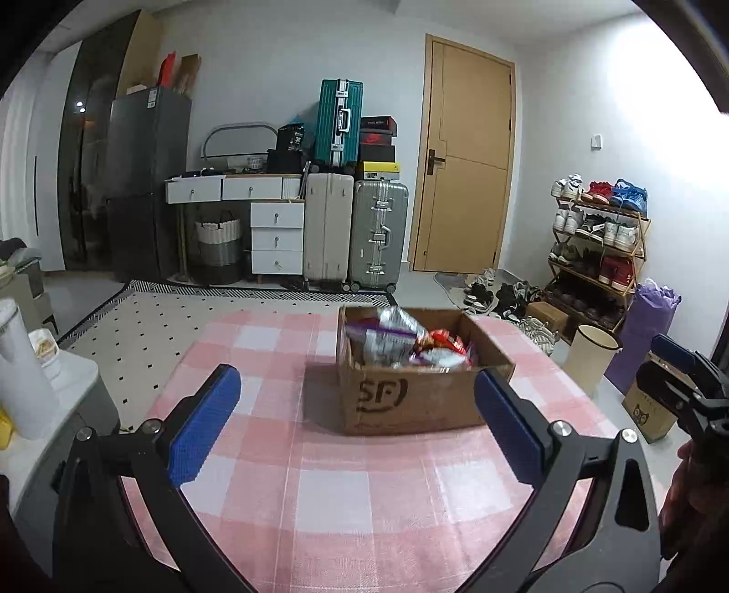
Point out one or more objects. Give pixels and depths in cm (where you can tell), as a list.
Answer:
- brown cardboard box (410, 402): 38.3 cm
- pink checked tablecloth (328, 492): 29.9 cm
- door (464, 159): 276.6 cm
- white jug (20, 370)
- shoe rack (597, 246)

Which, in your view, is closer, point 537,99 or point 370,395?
point 370,395

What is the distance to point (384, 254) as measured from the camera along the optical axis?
7.808 ft

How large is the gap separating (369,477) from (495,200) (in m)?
3.46

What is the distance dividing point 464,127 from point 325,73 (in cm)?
163.2

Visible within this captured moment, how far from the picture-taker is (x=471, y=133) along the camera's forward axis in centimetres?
266.3

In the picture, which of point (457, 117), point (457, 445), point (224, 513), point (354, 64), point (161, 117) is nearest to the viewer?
point (224, 513)

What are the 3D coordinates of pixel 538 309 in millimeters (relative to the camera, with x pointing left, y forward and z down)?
(-1608, 2115, 150)

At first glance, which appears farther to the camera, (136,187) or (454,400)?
(136,187)

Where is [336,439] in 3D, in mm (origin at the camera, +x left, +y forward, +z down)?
(31, 389, 227)

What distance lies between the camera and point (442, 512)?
269 mm

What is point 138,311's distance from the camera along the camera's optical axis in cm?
176.3

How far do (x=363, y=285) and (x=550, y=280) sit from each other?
2.14 m

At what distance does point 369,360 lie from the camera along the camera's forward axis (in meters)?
0.42

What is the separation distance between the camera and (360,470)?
338mm

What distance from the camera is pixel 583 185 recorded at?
203.2 cm

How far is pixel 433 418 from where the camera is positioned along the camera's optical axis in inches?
15.76

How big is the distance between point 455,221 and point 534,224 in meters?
1.04
